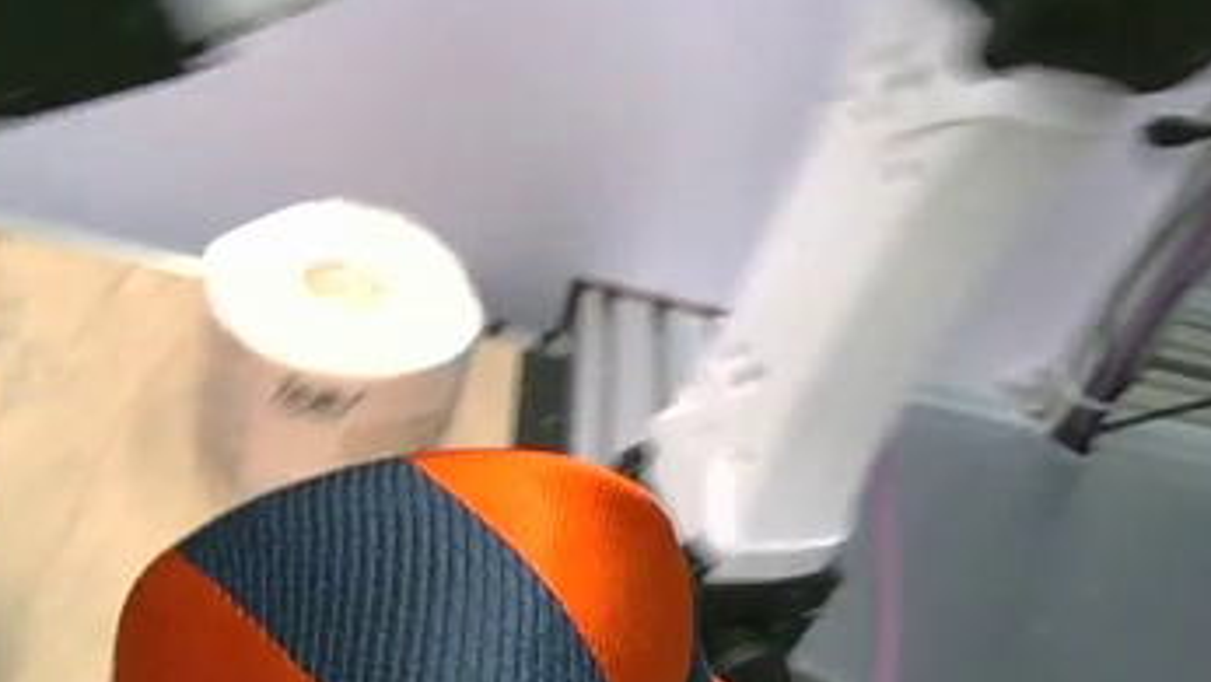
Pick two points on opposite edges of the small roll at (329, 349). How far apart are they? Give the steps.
Actual size ~ 10.4 cm
Opposite edges: (208, 349), (470, 349)
Apparent size = 470 - 208 = 262 px
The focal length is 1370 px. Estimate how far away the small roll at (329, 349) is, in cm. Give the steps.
Distance from the camera = focal length * actual size / apparent size = 1370 * 10.4 / 262 = 54.4 cm
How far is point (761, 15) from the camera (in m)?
0.660
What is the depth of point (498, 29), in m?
0.660
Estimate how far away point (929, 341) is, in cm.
40.8
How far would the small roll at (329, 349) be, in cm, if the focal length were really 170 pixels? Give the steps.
Distance from the camera = focal length * actual size / apparent size = 170 * 10.4 / 262 = 6.7 cm
